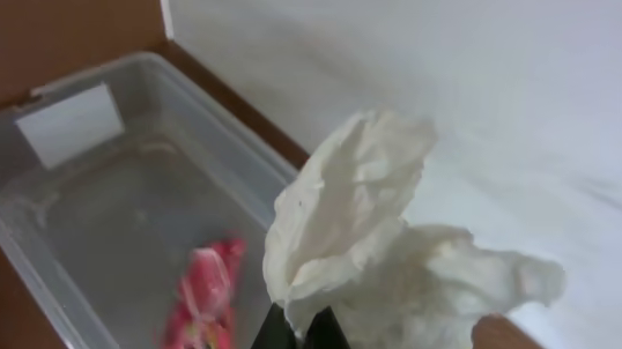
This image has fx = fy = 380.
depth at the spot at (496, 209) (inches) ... 12
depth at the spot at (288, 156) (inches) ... 18
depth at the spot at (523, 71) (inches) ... 9
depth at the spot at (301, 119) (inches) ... 17
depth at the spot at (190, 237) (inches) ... 14
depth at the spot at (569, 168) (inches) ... 10
